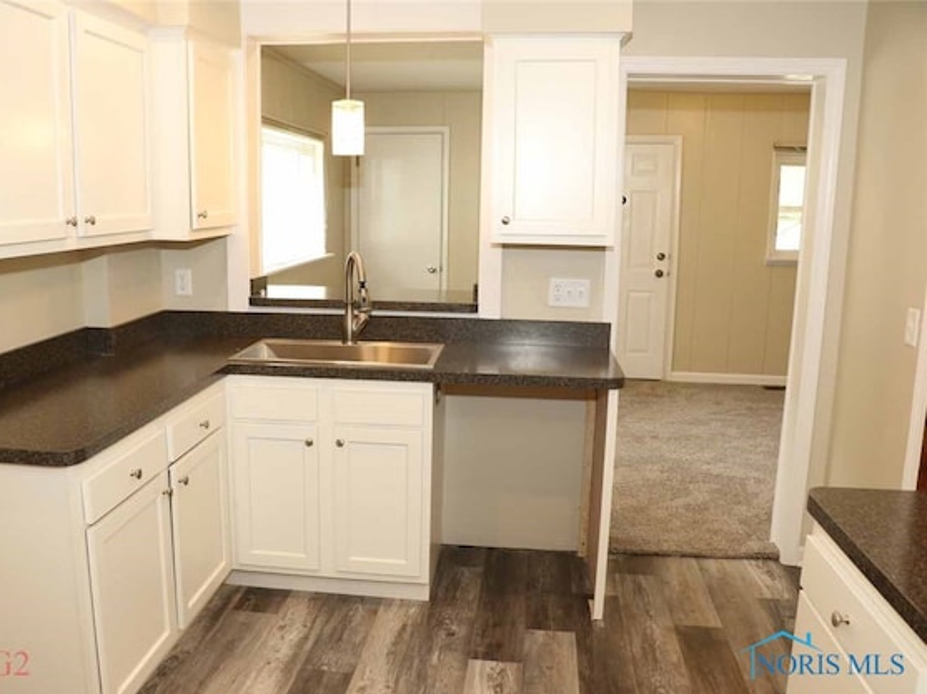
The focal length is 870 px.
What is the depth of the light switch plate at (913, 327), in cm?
281.6
